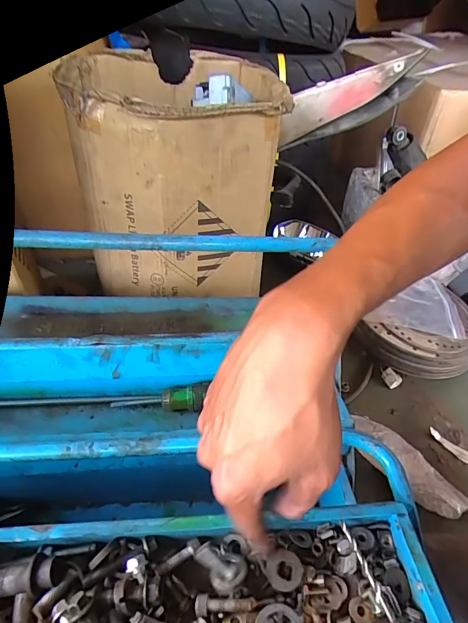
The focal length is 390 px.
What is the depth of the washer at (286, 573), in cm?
28.1
